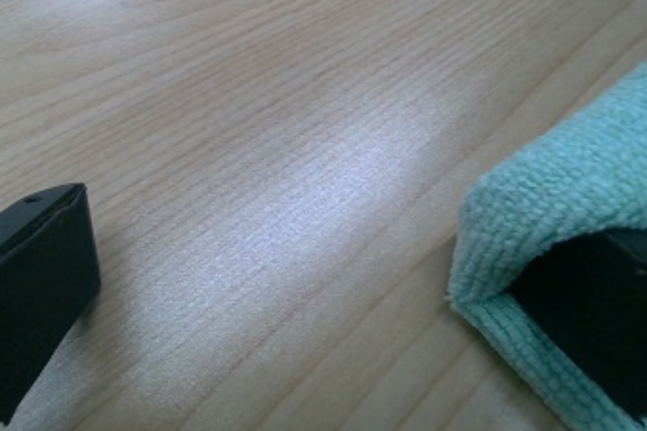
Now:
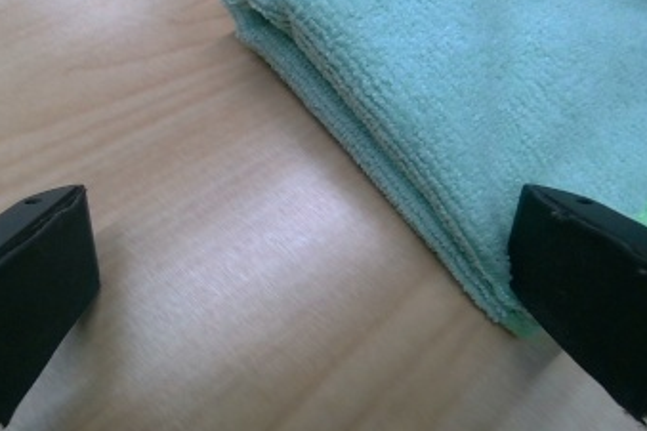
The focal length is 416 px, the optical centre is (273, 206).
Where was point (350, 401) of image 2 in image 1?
[288, 368]
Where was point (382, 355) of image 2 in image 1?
[323, 323]
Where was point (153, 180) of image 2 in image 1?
[100, 158]
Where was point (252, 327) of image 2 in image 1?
[193, 298]
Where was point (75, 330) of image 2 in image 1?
on the gripper
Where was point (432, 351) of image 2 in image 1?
[373, 318]
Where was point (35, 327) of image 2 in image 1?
on the gripper
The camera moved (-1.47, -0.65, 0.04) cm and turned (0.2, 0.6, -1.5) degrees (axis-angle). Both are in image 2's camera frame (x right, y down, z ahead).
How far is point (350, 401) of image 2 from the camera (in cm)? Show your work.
In image 1: (288, 368)
Lens distortion: small
With the camera's turn undone = (288, 368) rotated by (-0.2, -0.6, 1.5) degrees = (279, 370)
Shift in x = 279 - 350 = -71 px
Pixels from centre = 279 - 273 = 6 px
Depth = (focal length * move right - pixels from centre * move ahead) / shift = (416 * (-1.47) - 6 * 0.04) / (-71) = (-611.52 - 0.24) / (-71) = -611.76 / (-71) = 8.6 cm
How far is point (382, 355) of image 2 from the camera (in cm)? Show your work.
In image 1: (323, 323)
Lens distortion: small
With the camera's turn undone = (323, 323) rotated by (-0.2, -0.6, 1.5) degrees = (316, 326)
Shift in x = 316 - 382 = -66 px
Pixels from centre = 316 - 273 = 43 px
Depth = (focal length * move right - pixels from centre * move ahead) / shift = (416 * (-1.47) - 43 * 0.04) / (-66) = (-611.52 - 1.72) / (-66) = -613.24 / (-66) = 9.3 cm
